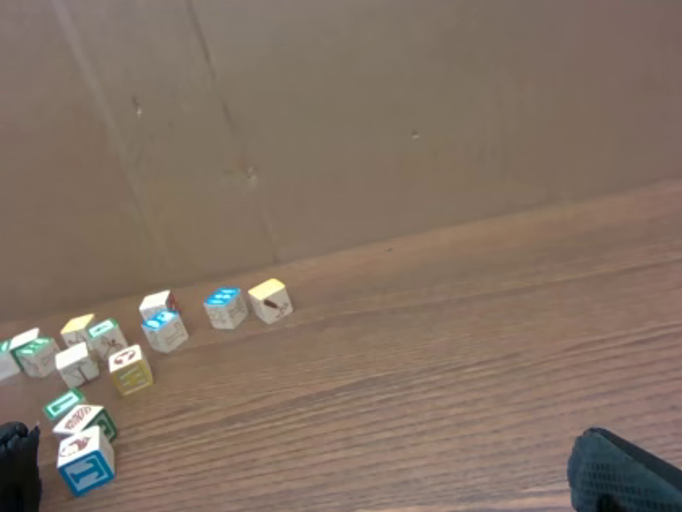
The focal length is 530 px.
Let me know how far beyond the spot at 36,409 the spot at 193,133 sits along the viewing direction. A rough figure will do.
4 inches
How far does the camera sit from the spot at 433,83? A rough figure will do.
22 inches
I want to know how far the spot at 399,89 is from the spot at 444,467. A rough figure will do.
15 inches
Estimate the distance from the camera to the spot at 677,25. A rough figure will do.
20 inches
What's the depth of the spot at 444,467 in this frame? A rough figure will do.
12 inches
depth of the spot at 399,89
A rough figure will do.
22 inches
